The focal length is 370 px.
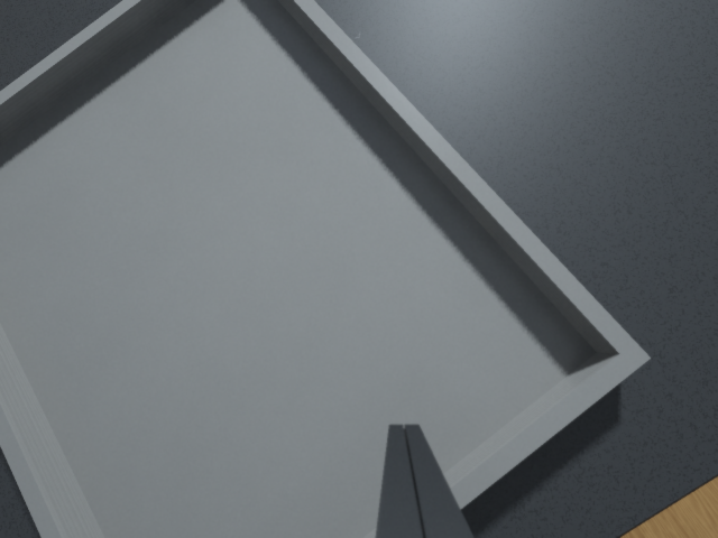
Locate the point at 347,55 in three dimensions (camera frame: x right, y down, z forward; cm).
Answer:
(-0.6, -10.5, 18.3)

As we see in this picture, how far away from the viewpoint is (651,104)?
181 mm

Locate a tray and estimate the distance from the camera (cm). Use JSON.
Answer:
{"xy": [261, 285], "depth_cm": 18.4}

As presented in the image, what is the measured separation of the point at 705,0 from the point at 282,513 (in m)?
0.32

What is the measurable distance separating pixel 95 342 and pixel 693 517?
1.10m

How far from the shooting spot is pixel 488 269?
17.2 centimetres

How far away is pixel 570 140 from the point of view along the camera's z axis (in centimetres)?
18.2

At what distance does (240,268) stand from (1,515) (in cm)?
16.6

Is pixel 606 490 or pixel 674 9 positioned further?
pixel 674 9

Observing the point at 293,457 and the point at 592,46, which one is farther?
the point at 592,46

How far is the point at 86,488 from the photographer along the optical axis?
176 millimetres

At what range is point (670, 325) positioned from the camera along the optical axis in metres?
0.16

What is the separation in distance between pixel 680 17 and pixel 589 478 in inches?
8.89

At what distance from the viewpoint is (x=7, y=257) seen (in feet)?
0.67

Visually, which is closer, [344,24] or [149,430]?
[149,430]

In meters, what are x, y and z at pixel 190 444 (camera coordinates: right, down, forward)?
(-0.079, 0.082, 0.174)

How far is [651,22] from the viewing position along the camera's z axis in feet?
0.62

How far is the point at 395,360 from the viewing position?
0.557 feet
